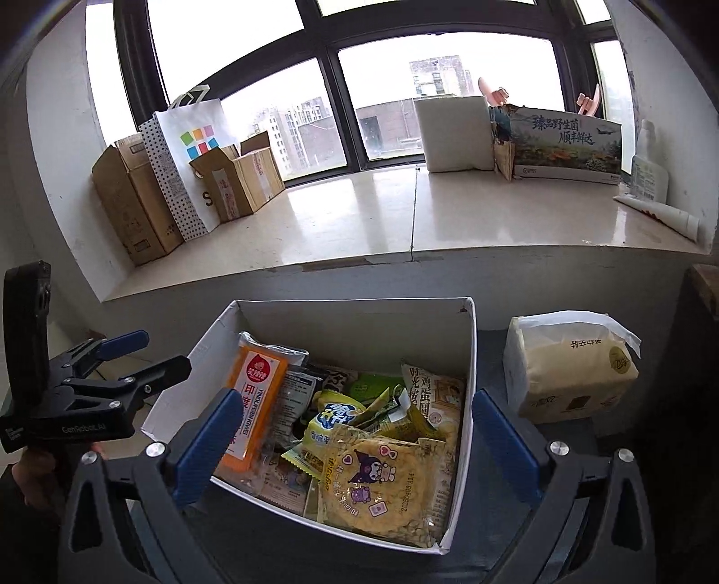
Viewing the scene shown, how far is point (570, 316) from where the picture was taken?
189 mm

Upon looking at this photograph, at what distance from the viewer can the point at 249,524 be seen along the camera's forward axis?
0.217 meters

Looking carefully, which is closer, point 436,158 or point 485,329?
point 485,329

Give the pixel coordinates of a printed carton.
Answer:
(566,144)

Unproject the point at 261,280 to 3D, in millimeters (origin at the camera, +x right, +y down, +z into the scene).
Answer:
(-134, -44, 383)

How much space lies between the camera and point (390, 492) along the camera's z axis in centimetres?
16.2

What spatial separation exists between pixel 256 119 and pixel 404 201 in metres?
0.664

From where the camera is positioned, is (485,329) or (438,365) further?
(485,329)

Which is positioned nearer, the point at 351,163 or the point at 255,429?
the point at 255,429

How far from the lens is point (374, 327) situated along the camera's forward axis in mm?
288

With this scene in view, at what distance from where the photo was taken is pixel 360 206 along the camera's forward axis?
47.7 cm

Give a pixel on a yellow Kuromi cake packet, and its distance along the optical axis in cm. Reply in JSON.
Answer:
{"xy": [382, 485], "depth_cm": 16.7}

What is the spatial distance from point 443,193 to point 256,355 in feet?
1.310

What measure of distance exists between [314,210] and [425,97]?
1.642 ft

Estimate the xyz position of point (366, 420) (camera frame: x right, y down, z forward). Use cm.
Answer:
(1.0, 9.0, 21.5)

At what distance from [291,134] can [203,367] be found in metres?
0.785

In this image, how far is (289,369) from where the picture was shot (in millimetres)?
278

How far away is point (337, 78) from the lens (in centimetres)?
58.1

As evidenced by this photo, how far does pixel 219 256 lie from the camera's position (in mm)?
477
